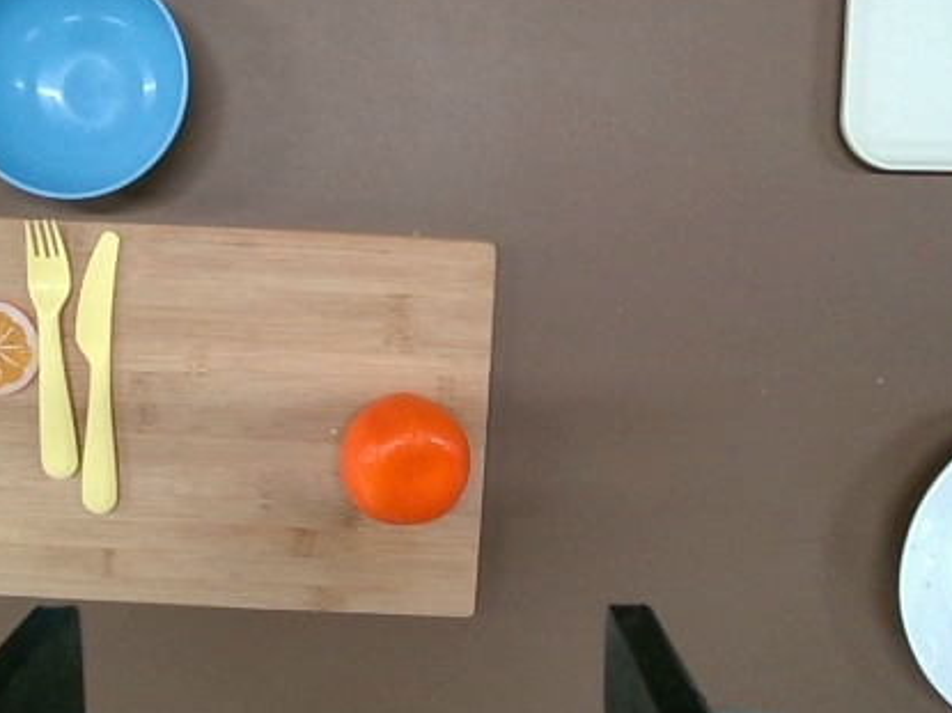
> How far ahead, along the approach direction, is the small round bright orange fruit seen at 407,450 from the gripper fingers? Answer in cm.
31.8 centimeters ahead.
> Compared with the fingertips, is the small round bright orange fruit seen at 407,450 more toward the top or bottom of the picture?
The small round bright orange fruit seen at 407,450 is nearer the top of the picture than the fingertips.
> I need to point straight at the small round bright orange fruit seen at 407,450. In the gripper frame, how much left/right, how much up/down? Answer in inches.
It's 0.5 inches to the right and 2.1 inches down in the gripper's frame.
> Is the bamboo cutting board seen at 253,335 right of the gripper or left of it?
Left for the bamboo cutting board seen at 253,335.
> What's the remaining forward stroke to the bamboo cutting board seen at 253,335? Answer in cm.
38.3 centimeters along the approach axis.
